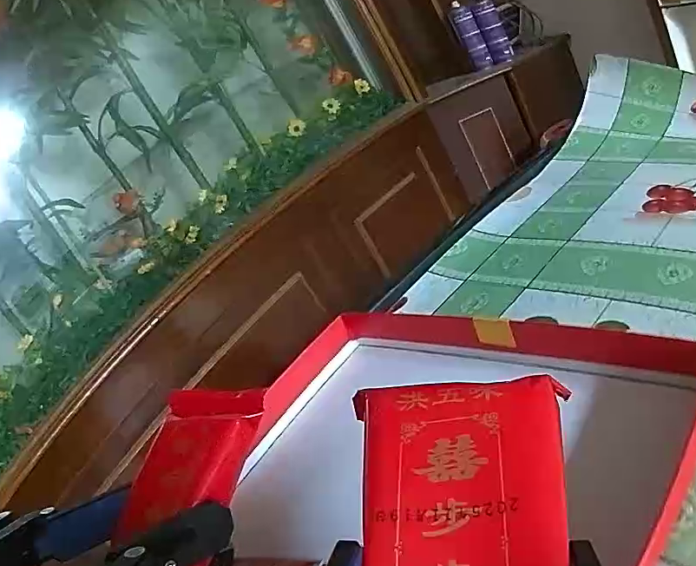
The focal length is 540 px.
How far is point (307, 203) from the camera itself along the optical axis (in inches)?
45.65

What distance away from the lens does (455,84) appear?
1397 millimetres

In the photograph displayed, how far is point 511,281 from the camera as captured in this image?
1.206ft

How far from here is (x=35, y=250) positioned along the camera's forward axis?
91.3 cm

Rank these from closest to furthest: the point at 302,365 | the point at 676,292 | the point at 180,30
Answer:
the point at 676,292 < the point at 302,365 < the point at 180,30

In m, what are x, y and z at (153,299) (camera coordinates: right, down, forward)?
(-0.378, 0.016, 0.996)

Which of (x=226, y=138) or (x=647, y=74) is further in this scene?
(x=226, y=138)

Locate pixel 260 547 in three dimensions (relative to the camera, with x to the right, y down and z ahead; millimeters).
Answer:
(-53, 141, 269)

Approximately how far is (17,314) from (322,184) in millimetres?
687

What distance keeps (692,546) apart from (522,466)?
110 mm

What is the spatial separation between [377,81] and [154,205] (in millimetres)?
649

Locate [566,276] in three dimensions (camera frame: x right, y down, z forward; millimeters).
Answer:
(144, -8, 338)

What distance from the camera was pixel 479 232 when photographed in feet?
1.471

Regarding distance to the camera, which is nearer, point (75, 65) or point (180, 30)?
point (75, 65)

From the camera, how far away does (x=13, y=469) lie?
0.784m

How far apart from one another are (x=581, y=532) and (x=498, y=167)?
1378 mm

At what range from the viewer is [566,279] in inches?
13.18

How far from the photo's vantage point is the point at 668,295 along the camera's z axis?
0.885ft

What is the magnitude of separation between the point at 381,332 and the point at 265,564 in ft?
0.594

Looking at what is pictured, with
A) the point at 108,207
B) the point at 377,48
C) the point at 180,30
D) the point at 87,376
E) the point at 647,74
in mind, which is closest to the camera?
the point at 647,74

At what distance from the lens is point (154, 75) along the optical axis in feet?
3.455

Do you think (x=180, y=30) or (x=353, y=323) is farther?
(x=180, y=30)

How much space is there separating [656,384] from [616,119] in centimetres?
39.0
